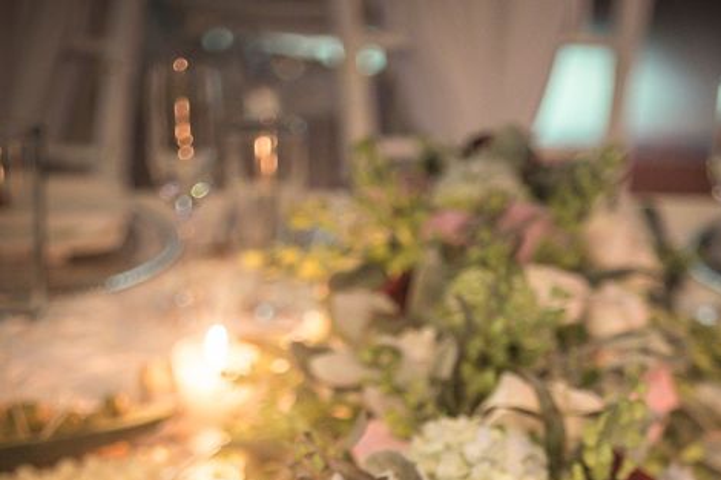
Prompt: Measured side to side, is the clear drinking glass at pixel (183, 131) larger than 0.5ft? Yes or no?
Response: No.

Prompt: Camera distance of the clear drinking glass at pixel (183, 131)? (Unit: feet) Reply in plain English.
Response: Somewhere near 5.8ft.

